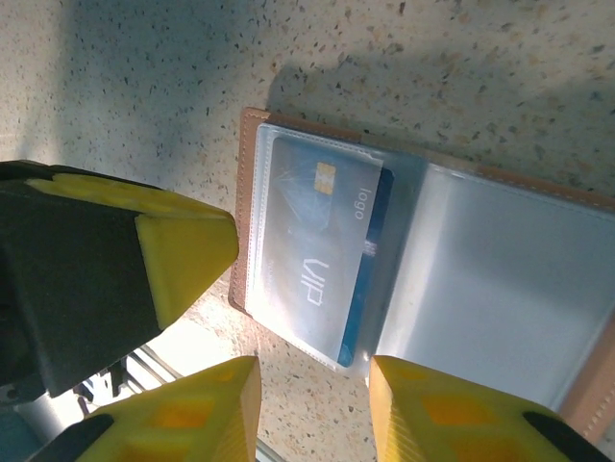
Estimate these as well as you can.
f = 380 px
Tell me how far into the scene pixel (528, 129) sits, measured from the camera. Answer in a sentence.
Measured from the camera, pixel (528, 129) is 4.3 inches away.
Taking pixel (295, 319) as the reference, how far behind it is pixel (297, 397) in depth? Answer in a sentence.
With pixel (295, 319) set to zero depth, pixel (297, 397) sits at 1.2 inches.
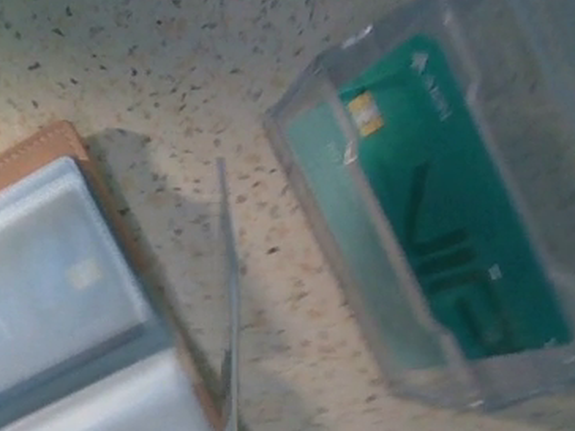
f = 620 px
Tell me how far into the scene pixel (270, 199) sits, measured from the camera. Answer in a sentence.
Measured from the camera, pixel (270, 199) is 8.2 inches away.
Taking pixel (496, 221) as the reference, how far behind it is pixel (176, 146) in depth? Answer in a sentence.
With pixel (496, 221) set to zero depth, pixel (176, 146) sits at 1.9 inches.
